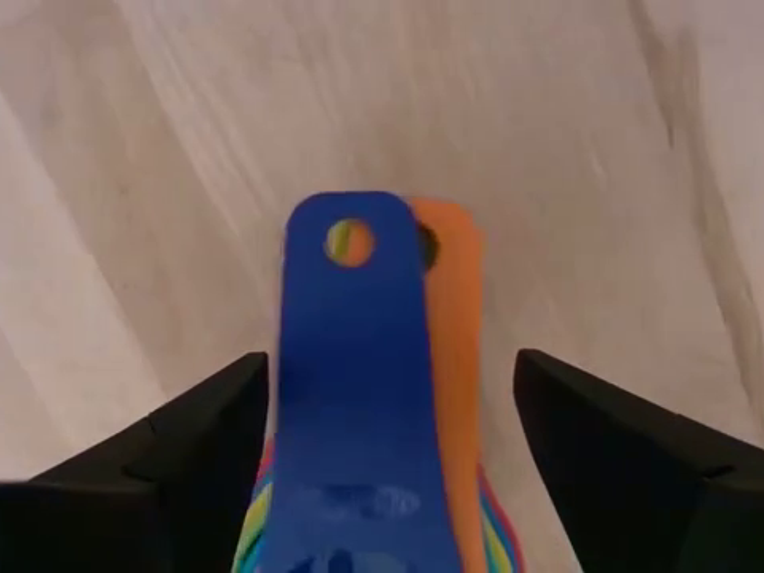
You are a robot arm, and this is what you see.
depth of the measuring cups @ (370, 397)
Answer: about 4.0 inches
lateral offset of the measuring cups @ (370, 397) from the gripper fingers?
Answer: 0.2 inches to the left
